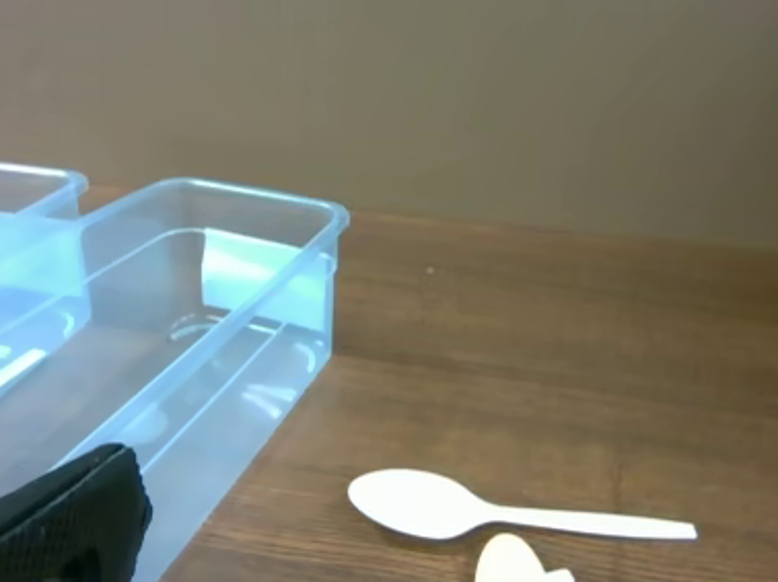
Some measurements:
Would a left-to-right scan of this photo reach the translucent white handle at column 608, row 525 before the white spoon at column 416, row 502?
No.
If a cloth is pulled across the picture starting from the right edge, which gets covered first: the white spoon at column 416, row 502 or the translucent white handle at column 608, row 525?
The translucent white handle.
